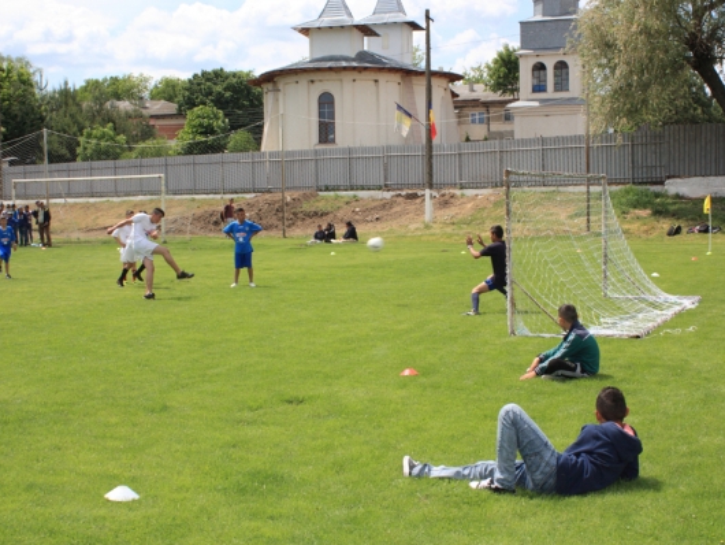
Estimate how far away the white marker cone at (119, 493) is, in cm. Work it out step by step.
Edges: (103, 497), (139, 495)
Actual span ≈ 26.9 cm
Span in the image = √((139 − 103)² + (497 − 495)²) = 36 px
Focal length ≈ 870 px
Depth = focal length × actual span / span in the image = 870 × 26.9 / 36 = 650.1 cm
